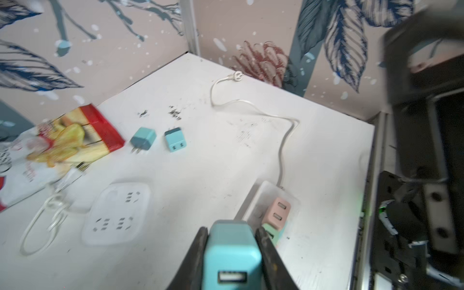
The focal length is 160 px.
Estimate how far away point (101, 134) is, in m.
0.395
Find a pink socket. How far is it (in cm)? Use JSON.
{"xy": [276, 215], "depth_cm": 23.8}
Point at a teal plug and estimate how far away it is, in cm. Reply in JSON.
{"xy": [232, 257], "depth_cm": 6.8}
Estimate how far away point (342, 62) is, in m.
0.453
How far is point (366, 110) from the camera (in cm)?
50.2
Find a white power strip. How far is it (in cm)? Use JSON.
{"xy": [113, 225], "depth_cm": 27.1}
